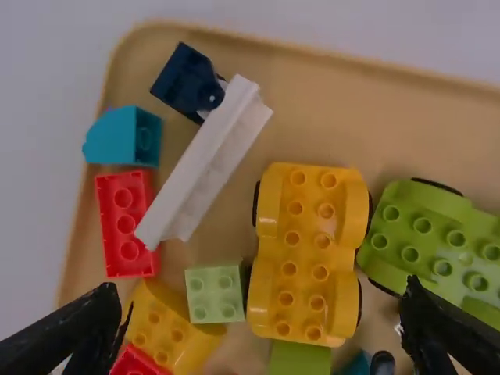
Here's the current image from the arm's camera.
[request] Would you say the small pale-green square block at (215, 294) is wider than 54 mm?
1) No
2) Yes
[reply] 1
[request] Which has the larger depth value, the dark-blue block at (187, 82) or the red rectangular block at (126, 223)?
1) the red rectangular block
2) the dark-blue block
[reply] 1
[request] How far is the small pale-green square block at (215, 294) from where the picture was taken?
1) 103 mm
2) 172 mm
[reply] 2
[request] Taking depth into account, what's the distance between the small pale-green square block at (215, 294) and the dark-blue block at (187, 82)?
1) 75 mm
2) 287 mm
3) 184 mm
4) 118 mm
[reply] 4
